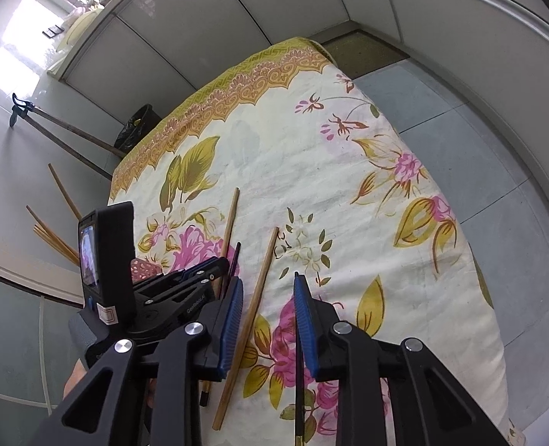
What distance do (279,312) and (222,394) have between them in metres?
0.110

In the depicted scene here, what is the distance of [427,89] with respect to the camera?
54.6 cm

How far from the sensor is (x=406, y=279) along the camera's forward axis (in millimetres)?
163

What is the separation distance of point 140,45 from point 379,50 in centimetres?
97.6

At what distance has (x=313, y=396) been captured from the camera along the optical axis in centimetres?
16.0

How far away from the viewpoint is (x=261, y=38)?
78.5 cm

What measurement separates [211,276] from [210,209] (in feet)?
0.373

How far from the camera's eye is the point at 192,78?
870 mm

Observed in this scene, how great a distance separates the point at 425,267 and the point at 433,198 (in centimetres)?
6.3

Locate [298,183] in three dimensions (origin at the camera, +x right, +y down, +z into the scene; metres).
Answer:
(0.026, -0.042, 0.254)

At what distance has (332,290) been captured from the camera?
19.1cm

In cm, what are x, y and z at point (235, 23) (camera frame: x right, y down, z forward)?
(-15.3, -81.4, 70.0)

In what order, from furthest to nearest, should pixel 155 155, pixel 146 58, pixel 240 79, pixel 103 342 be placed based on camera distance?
pixel 146 58
pixel 155 155
pixel 240 79
pixel 103 342

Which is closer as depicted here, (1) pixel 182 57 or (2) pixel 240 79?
(2) pixel 240 79

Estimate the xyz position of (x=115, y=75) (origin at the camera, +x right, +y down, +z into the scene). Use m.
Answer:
(-0.691, -0.653, 0.710)

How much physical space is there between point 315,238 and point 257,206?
85mm

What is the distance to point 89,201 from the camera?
2.136ft

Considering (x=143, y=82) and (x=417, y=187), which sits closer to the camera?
(x=417, y=187)

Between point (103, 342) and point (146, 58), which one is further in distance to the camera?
point (146, 58)

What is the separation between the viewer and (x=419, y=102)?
0.547m

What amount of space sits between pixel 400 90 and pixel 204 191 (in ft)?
2.243

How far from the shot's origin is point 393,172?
0.666 ft

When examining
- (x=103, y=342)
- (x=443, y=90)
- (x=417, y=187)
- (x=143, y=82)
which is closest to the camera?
(x=103, y=342)
